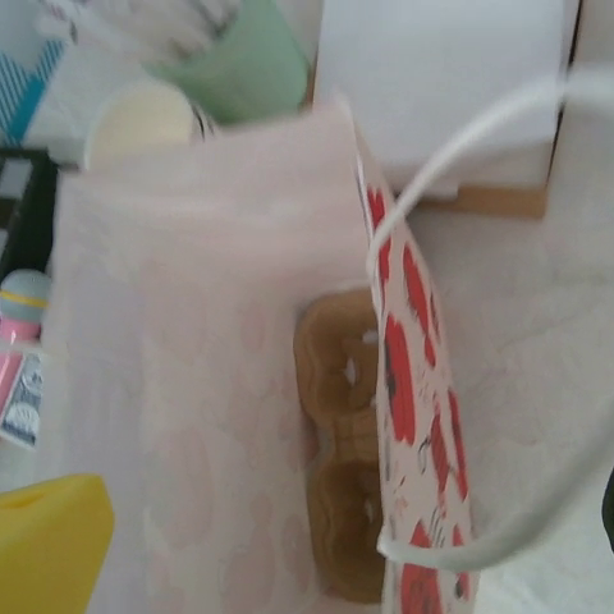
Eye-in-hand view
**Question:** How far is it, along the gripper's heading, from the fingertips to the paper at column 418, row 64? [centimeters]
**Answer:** roughly 39.6 cm

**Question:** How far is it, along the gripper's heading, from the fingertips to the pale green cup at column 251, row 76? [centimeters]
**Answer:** roughly 34.0 cm

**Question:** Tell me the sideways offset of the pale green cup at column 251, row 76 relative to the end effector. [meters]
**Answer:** 0.078 m left

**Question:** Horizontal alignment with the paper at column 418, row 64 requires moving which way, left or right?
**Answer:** right

